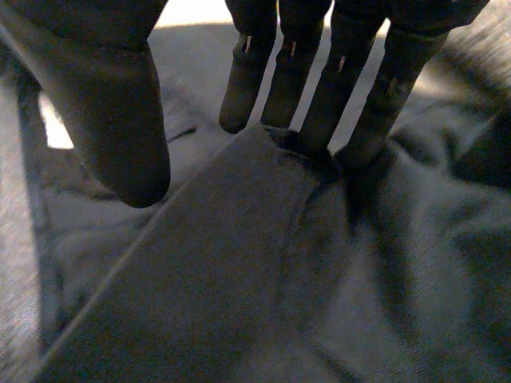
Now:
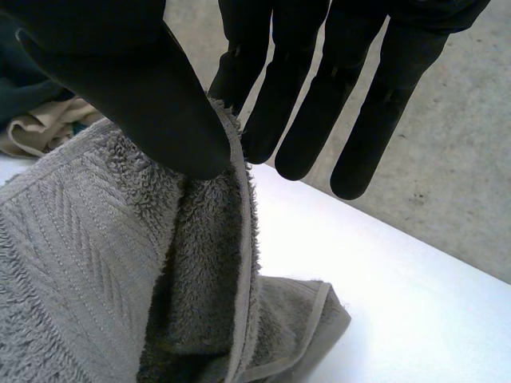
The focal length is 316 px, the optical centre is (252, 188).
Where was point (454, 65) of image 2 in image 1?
out of view
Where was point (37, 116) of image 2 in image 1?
out of view
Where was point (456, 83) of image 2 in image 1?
out of view
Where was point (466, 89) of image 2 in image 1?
out of view
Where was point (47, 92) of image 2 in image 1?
out of view
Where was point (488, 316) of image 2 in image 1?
out of view
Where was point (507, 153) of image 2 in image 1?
out of view
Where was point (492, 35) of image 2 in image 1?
out of view
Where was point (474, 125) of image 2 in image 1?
out of view
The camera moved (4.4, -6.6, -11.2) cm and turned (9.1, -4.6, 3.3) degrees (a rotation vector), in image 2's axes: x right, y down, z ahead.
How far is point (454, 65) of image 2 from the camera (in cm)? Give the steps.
Match in image 1: out of view, so can't triangulate
Estimated depth ≈ 51.5 cm
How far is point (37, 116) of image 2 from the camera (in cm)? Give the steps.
Match in image 1: out of view, so can't triangulate
Estimated depth ≈ 40.4 cm
